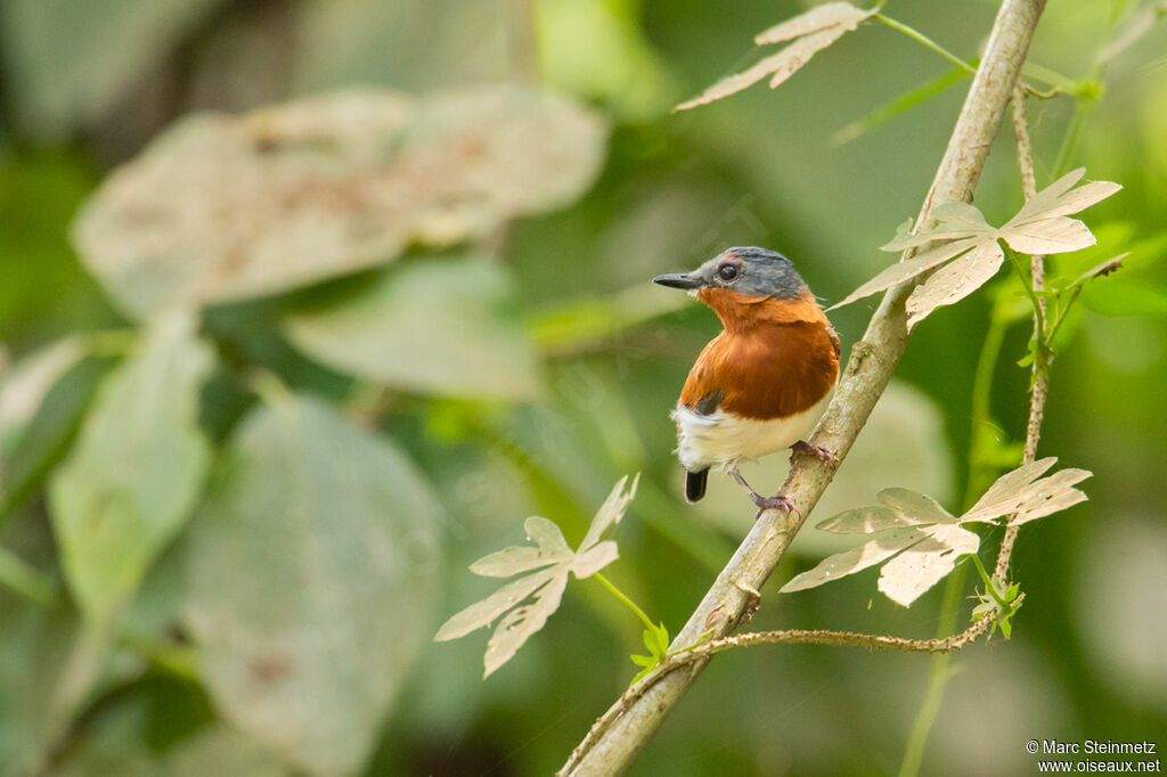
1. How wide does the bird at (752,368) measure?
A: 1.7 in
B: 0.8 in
A
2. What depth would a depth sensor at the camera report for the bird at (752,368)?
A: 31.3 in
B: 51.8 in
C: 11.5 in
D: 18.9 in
D
